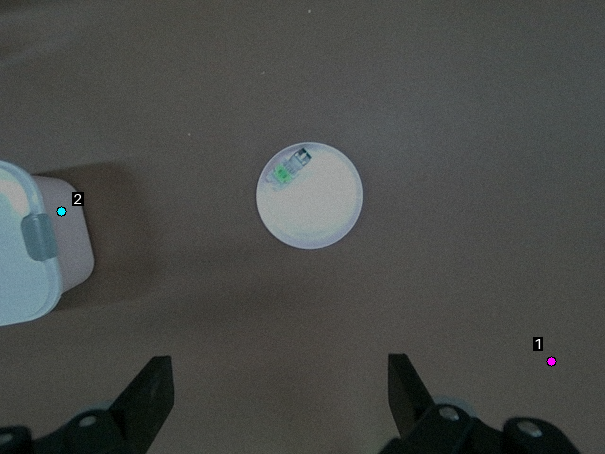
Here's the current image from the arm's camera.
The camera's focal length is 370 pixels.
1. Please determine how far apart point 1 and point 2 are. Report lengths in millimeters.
around 898mm
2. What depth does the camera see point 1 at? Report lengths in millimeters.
around 672mm
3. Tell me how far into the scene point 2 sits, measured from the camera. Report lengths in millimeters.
around 587mm
